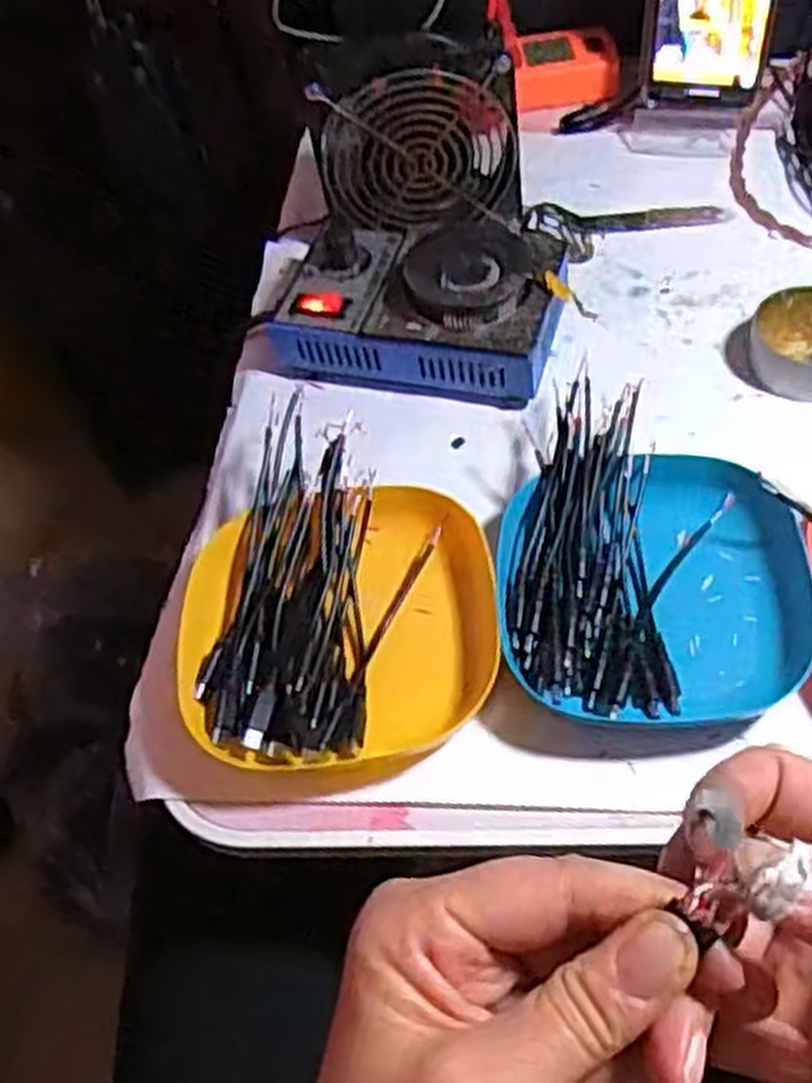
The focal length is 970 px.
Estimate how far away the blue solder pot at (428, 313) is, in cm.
55.4
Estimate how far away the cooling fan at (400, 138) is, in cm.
58.0
